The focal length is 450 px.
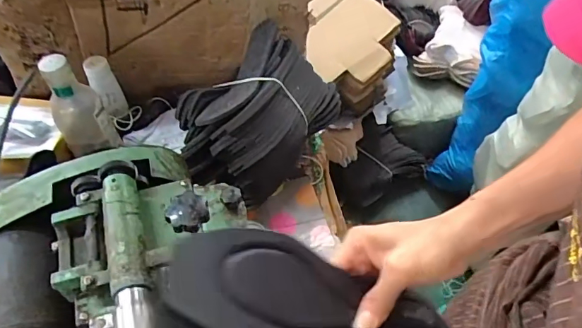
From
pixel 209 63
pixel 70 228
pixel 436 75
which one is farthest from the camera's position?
pixel 436 75

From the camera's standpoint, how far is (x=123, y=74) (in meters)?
0.844

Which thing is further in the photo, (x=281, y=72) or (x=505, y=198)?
(x=281, y=72)

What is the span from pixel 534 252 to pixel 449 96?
4.152 ft

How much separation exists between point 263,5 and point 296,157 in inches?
10.97

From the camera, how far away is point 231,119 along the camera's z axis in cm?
63.9

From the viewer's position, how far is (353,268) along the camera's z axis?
351mm

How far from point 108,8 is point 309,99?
35.6cm

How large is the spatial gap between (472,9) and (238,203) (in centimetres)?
144.7

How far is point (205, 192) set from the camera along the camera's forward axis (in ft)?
1.696

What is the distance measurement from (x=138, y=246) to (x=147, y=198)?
0.092 m

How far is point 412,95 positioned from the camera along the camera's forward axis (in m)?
1.614

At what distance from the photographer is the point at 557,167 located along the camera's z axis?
0.342 metres

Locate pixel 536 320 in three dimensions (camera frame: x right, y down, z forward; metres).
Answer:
(0.195, 0.124, 0.356)

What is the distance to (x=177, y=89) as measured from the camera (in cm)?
89.8

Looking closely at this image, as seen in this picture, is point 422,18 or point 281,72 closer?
point 281,72

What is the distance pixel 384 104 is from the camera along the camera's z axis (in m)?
1.451

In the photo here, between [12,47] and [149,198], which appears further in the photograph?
[12,47]

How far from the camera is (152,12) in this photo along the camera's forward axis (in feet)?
2.448

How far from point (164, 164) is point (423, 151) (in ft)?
4.007

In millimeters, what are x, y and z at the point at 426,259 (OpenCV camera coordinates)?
(98, 69, 324)

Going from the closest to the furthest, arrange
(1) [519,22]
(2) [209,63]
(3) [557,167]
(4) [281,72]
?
(3) [557,167], (4) [281,72], (2) [209,63], (1) [519,22]

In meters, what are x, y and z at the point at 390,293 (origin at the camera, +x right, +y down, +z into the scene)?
(0.073, 0.094, 0.325)
